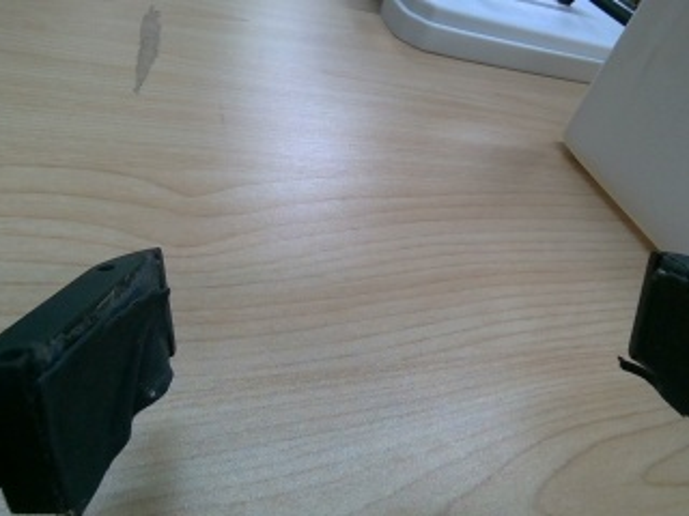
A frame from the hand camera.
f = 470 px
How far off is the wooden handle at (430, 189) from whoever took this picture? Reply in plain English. I can't answer that: there isn't a wooden handle in the photo.
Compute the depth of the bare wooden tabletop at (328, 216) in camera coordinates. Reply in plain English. The distance from the camera to the bare wooden tabletop at (328, 216) is 18.9 cm.
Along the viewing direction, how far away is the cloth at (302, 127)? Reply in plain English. I don't see any cloth in this image.
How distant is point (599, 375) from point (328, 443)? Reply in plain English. The direct distance between point (328, 443) and point (599, 375) works out to 10.7 cm.
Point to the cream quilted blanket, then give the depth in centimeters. I can't spot any cream quilted blanket.
